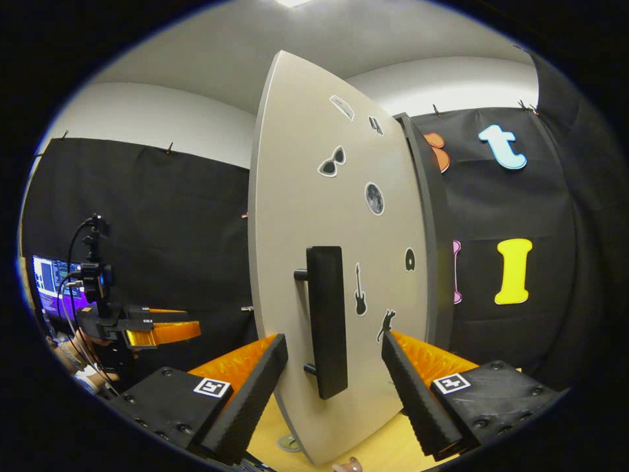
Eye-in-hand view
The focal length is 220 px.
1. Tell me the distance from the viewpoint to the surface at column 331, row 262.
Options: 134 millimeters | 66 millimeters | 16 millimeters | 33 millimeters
134 millimeters
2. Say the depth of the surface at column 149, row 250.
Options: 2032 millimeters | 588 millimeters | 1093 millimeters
1093 millimeters
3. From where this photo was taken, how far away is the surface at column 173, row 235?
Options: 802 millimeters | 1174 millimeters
1174 millimeters
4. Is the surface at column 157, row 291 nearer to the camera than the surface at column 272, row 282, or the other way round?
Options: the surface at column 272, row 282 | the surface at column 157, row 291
the surface at column 272, row 282
